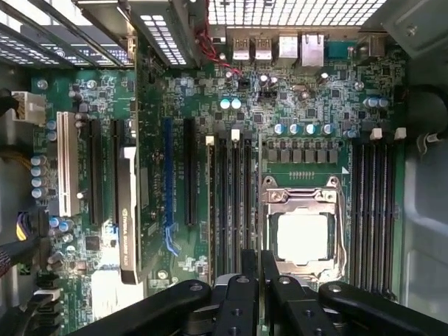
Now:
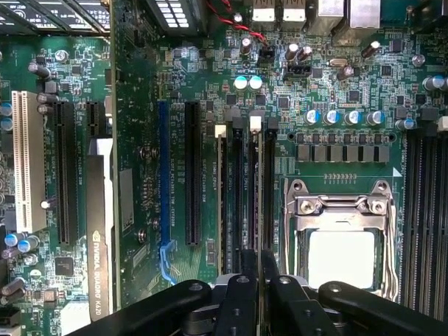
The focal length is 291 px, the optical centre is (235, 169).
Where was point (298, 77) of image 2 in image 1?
[268, 99]
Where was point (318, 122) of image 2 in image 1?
[284, 133]
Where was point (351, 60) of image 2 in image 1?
[308, 86]
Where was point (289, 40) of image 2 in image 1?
[262, 72]
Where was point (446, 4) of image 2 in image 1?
[372, 48]
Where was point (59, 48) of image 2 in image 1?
[89, 78]
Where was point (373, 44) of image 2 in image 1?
[322, 75]
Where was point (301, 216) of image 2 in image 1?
[272, 203]
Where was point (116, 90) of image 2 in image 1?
[138, 115]
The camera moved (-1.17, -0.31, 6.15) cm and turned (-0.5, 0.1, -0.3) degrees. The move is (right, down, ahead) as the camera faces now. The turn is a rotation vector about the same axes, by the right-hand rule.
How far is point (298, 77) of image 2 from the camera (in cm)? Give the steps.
In image 1: (268, 99)
Lens distortion: small
With the camera's turn undone = (268, 99) rotated by (0.5, -0.1, 0.3) degrees = (268, 96)
Disparity in x = 268 - 298 = -30 px
Pixels from centre = 268 - 235 = 33 px
Depth = (focal length * move right - pixels from centre * move ahead) / disparity = (291 * (-1.17) - 33 * 6.15) / (-30) = (-340.47 - 202.95) / (-30) = -543.42 / (-30) = 18.1 cm
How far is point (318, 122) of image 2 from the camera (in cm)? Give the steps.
In image 1: (284, 133)
Lens distortion: small
With the camera's turn undone = (284, 133) rotated by (0.5, -0.1, 0.3) degrees = (284, 131)
Disparity in x = 284 - 318 = -34 px
Pixels from centre = 284 - 235 = 49 px
Depth = (focal length * move right - pixels from centre * move ahead) / disparity = (291 * (-1.17) - 49 * 6.15) / (-34) = (-340.47 - 301.35) / (-34) = -641.82 / (-34) = 18.9 cm
